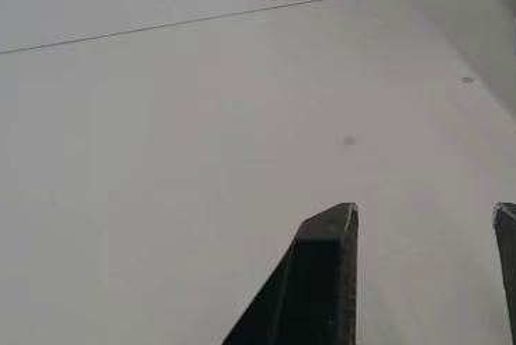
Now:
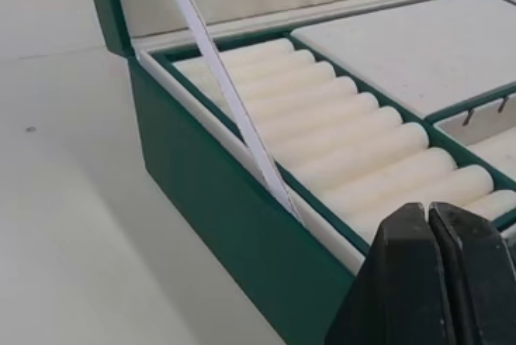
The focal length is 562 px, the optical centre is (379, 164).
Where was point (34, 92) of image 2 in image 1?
out of view
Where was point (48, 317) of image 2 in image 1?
[459, 197]
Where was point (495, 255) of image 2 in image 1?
on the gripper
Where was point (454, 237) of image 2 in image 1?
on the gripper
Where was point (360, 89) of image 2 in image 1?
out of view
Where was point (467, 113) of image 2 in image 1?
out of view
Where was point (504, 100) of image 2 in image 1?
out of view
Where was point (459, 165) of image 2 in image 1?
out of view
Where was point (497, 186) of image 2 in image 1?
out of view
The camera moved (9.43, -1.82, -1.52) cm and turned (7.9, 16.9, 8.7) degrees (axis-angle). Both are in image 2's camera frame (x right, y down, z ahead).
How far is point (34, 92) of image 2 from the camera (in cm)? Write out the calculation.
Match in image 1: out of view, so can't triangulate
Depth ≈ 31.3 cm
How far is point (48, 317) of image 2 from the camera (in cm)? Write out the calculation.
Match in image 1: (459, 197)
Lens distortion: small
Without the rotation = (459, 197) rotated by (-7.9, -16.9, -8.7) degrees = (303, 276)
Parallax in x = 303 − 48 = 255 px
Pixels from centre = 303 − 379 = -76 px
Depth = (focal length × move right − pixels from centre × move ahead) / parallax = (562 × 9.43 − (-76) × (-1.52)) / 255 = (5299.66 − 115.52) / 255 = 5184.14 / 255 = 20.3 cm
